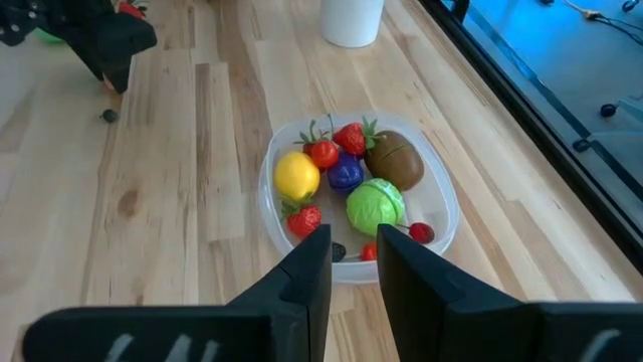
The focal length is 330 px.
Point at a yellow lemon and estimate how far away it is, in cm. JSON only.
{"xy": [295, 170], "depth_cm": 30.7}
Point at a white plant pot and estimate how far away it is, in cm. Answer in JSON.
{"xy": [352, 16], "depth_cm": 47.4}
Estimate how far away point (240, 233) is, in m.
0.309
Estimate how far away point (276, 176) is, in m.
0.318
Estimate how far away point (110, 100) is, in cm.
40.1
